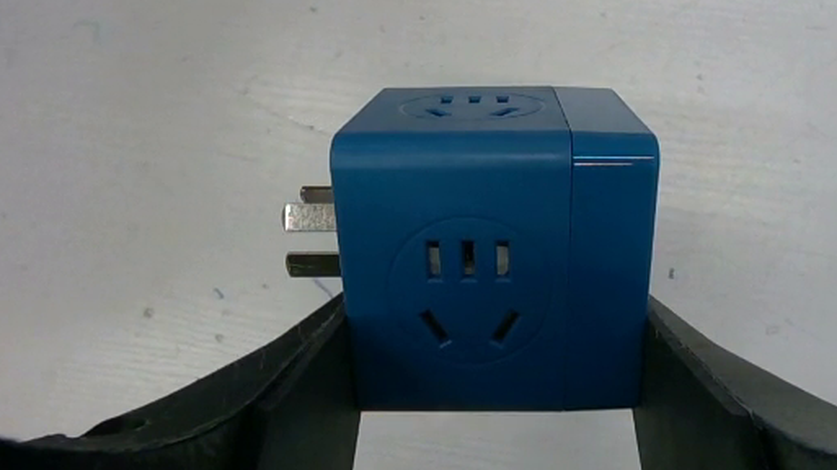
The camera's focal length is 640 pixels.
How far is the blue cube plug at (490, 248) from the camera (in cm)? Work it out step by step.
Physical span ≈ 5.6 cm
Edge pixels: (340, 248), (651, 248)
Span in the image = 651 - 340 = 311 px
Distance from the camera = focal length × physical span / span in the image = 640 × 5.6 / 311 = 11.5 cm
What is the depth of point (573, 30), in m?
0.253
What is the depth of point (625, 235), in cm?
11.5
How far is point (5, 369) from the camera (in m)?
0.262
